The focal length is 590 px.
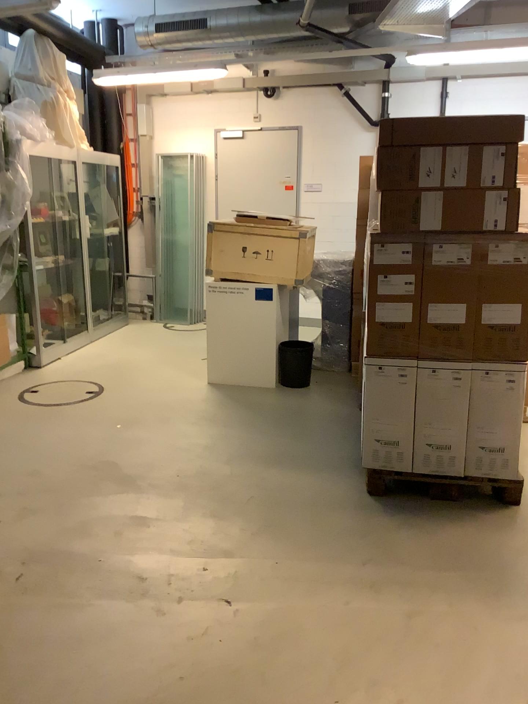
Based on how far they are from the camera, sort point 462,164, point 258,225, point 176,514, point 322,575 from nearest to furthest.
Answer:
point 322,575 → point 462,164 → point 176,514 → point 258,225

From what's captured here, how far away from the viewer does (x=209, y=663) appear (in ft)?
6.63

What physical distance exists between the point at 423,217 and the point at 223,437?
1.92 metres

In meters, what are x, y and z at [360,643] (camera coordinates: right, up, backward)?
(0.35, -1.04, -2.11)

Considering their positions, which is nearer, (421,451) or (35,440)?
(421,451)

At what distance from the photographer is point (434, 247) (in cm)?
282

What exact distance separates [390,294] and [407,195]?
0.48 meters

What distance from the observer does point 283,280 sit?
4770mm

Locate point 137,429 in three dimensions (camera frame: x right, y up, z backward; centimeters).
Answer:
(-86, -52, -399)

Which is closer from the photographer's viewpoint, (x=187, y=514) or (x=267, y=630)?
(x=267, y=630)

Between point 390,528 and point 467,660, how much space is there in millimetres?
822

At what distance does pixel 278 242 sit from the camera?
473cm

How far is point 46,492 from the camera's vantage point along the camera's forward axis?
10.3 feet

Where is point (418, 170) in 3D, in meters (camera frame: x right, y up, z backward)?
(0.73, 0.86, -2.76)

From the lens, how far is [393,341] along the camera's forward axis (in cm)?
297

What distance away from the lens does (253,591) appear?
2.37 m

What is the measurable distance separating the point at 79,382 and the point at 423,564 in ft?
10.9

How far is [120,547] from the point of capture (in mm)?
2663

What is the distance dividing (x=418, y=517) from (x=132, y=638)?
4.87 feet

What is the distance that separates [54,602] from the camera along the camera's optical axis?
2313mm

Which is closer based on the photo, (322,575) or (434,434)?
(322,575)

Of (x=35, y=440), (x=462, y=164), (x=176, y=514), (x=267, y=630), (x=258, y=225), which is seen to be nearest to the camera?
(x=267, y=630)

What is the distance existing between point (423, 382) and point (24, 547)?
204 cm
